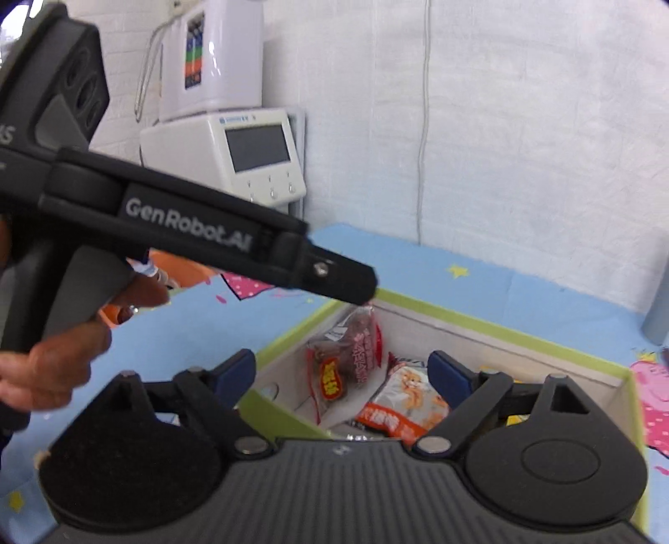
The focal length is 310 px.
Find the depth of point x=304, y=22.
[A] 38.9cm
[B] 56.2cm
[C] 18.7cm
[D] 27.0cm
B
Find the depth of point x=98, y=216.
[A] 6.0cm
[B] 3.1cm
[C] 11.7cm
A
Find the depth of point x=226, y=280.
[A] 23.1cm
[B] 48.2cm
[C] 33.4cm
B
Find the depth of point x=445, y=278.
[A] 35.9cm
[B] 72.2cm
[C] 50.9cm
C
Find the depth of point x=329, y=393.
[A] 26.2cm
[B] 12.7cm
A
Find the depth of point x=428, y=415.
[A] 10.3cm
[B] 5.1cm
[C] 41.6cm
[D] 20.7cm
D
